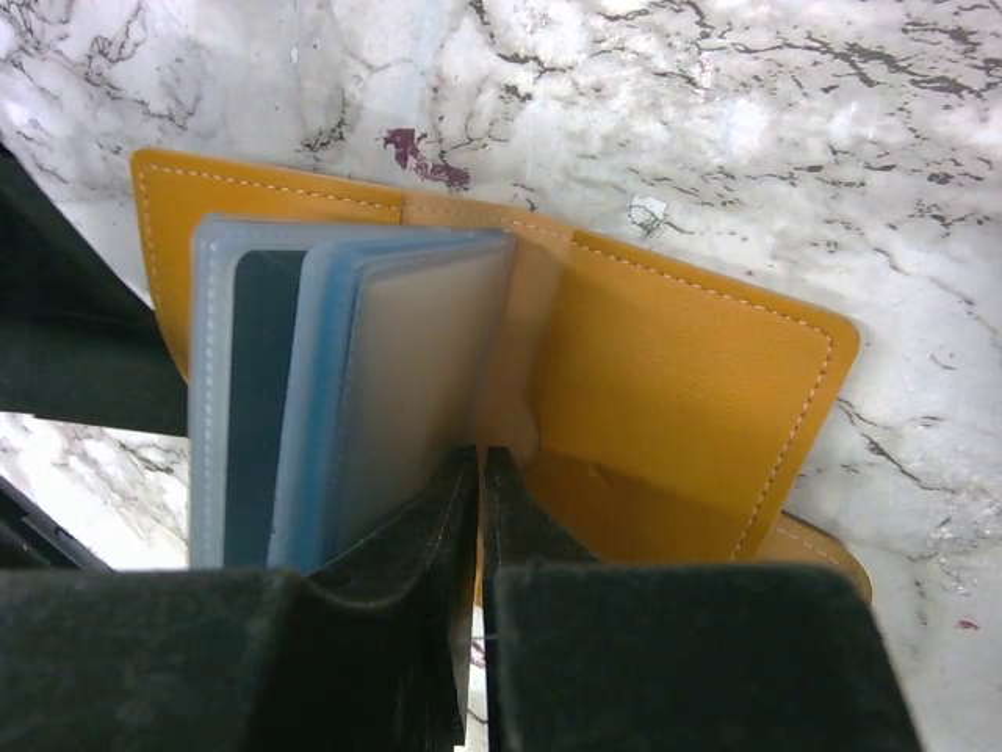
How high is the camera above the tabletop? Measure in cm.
Approximately 12.9 centimetres.
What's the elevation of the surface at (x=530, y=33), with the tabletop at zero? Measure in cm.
Approximately 0.0 centimetres.
